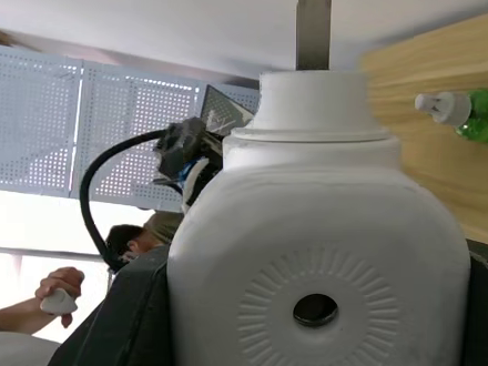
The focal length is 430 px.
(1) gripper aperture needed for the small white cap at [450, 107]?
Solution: 2.6 cm
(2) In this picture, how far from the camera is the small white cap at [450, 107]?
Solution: 35.3 cm
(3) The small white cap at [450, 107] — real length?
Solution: 4.2 cm
